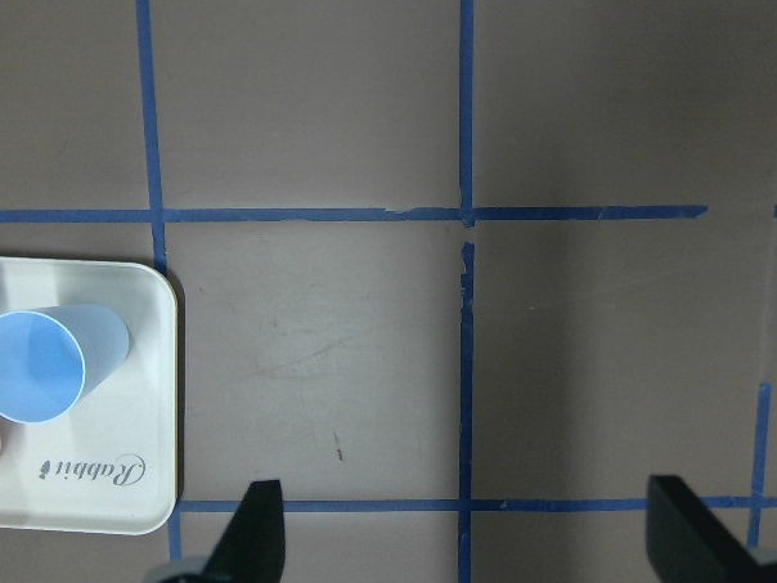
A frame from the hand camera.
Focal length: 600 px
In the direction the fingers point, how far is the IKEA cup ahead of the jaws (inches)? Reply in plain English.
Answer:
Around 11.5 inches forward.
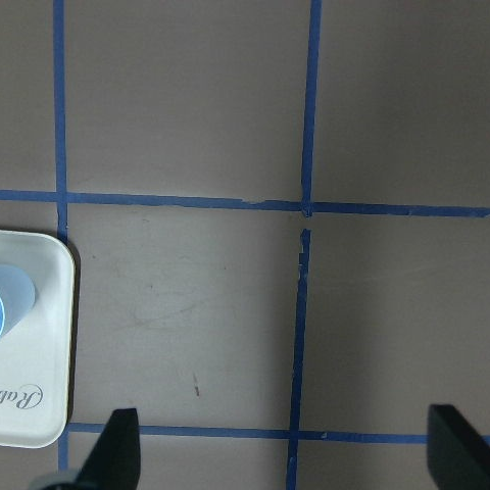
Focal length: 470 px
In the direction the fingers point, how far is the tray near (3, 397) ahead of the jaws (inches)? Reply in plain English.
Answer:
Around 12.3 inches forward.
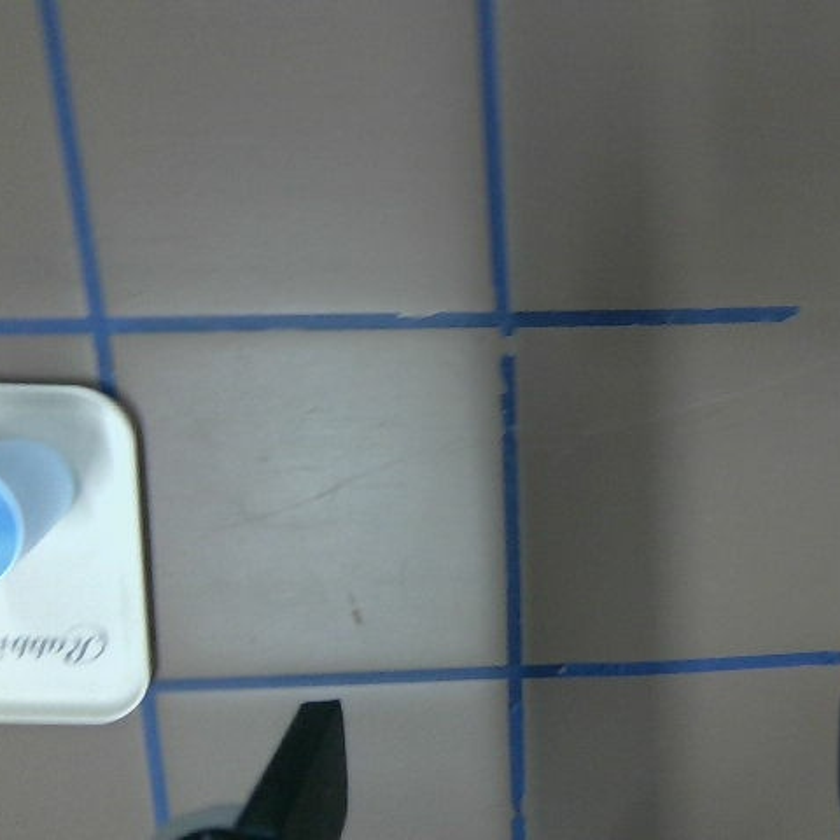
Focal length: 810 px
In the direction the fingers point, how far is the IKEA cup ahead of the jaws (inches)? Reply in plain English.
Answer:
Around 10.6 inches forward.
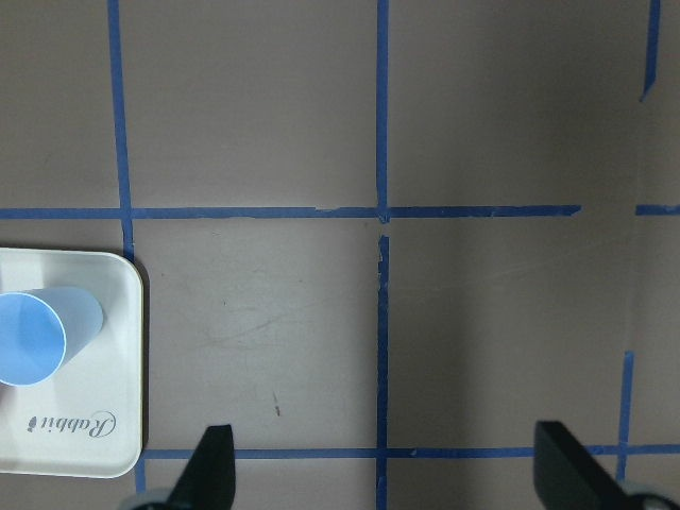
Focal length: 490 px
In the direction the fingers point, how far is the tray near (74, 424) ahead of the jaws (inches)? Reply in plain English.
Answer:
Around 12.1 inches forward.
